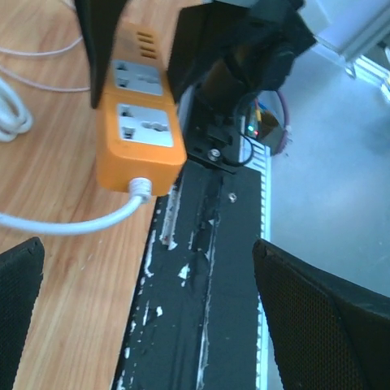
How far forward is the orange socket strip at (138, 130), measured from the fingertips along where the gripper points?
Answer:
Looks like 0.086 metres.
